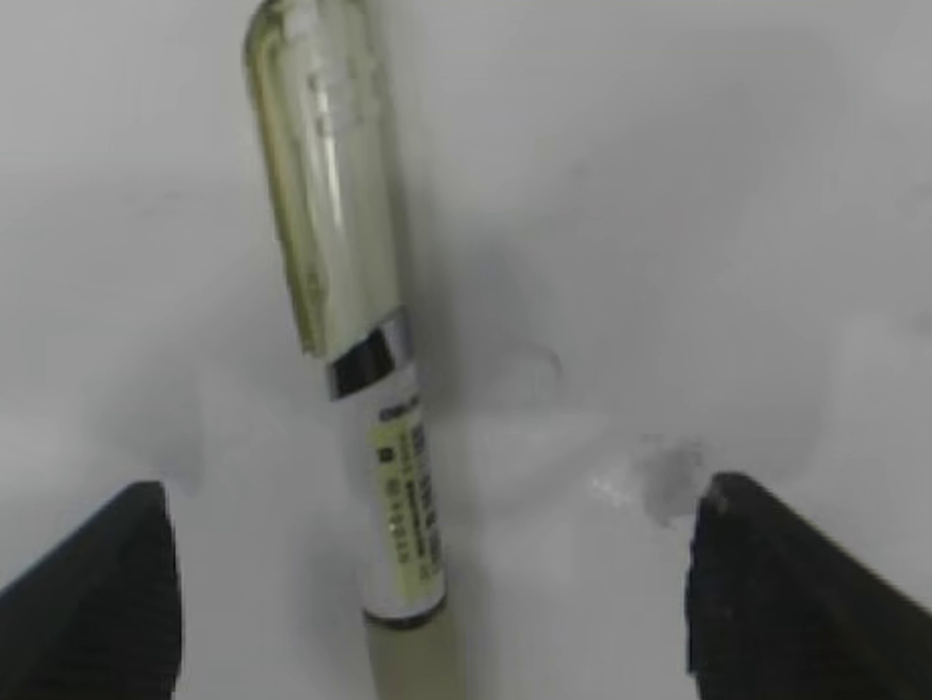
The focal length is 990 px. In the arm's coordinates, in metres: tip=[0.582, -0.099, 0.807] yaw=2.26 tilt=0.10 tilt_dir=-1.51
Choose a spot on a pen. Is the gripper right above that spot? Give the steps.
Pen: pixel (358, 400)
Where the gripper would land: (431, 474)
Offset right in the picture ≈ -0.009 m
Offset up in the picture ≈ 0.010 m
Picture right, in the arm's axes = (cos(yaw), sin(yaw)) = (cos(2.26), sin(2.26)) = (-0.636, 0.772)
Picture up, in the arm's axes = (-sin(yaw), cos(yaw)) = (-0.772, -0.636)
Move = offset right × picture right + offset up × picture up = -0.009 × (-0.636, 0.772) + 0.010 × (-0.772, -0.636) = (-0.002, -0.013) m
Goal = tip + move = (0.582, -0.099) + (-0.002, -0.013) = (0.580, -0.112) m
Length of the move = √((-0.002)² + (-0.013)²) = 0.013 m
Lined up (within 0.02 m)? 0.013 < 0.02, so yes
